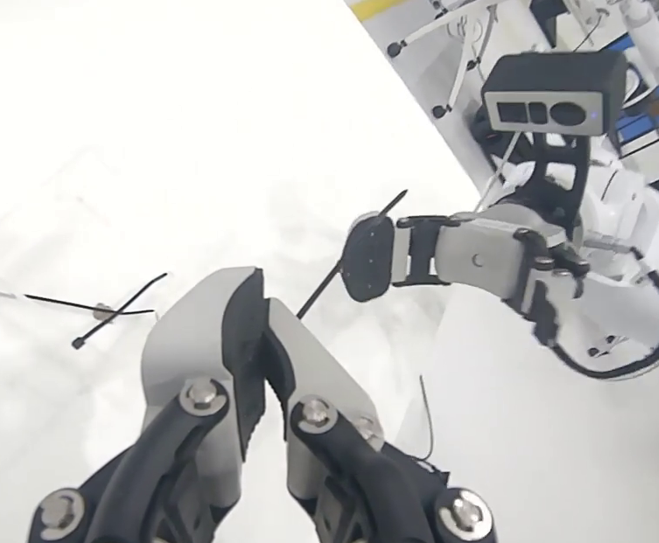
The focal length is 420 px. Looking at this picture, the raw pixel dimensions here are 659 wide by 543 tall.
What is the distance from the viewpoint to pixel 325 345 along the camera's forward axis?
0.36 meters

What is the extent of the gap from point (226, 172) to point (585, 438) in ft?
8.52

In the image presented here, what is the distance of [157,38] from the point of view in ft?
1.14

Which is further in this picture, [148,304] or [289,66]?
[289,66]

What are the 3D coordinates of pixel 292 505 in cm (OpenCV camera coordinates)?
(-2.4, 16.1, 27.6)

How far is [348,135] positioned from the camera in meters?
0.50

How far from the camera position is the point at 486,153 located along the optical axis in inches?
106.00

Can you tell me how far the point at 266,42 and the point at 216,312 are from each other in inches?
17.41

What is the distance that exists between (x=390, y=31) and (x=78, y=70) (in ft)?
8.41

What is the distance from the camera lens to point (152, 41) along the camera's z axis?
341 millimetres

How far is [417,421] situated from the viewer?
1.50m

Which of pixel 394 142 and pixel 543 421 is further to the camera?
pixel 543 421

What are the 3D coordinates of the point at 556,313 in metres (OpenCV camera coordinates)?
(0.132, 0.025, 0.265)

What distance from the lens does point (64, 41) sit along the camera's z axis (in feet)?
0.92

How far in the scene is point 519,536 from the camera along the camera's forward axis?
165.6 centimetres

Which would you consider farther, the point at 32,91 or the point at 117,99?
the point at 117,99

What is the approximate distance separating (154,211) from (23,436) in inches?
6.56
